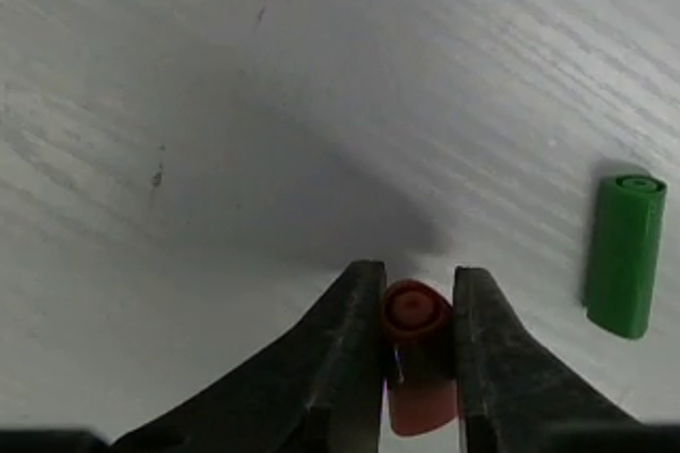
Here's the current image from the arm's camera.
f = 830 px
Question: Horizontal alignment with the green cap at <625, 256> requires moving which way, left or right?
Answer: I'd say right.

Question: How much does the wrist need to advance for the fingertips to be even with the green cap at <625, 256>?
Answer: 0.7 centimetres more.

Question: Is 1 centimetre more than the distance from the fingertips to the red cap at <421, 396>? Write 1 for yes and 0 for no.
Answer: 0

